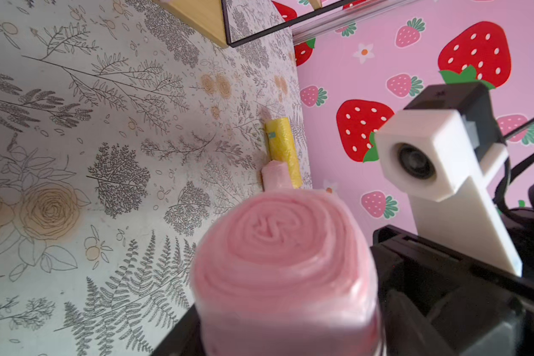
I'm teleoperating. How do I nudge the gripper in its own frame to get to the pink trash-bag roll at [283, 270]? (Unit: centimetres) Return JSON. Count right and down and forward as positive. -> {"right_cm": -0.6, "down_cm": -2.9, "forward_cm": -1.3}
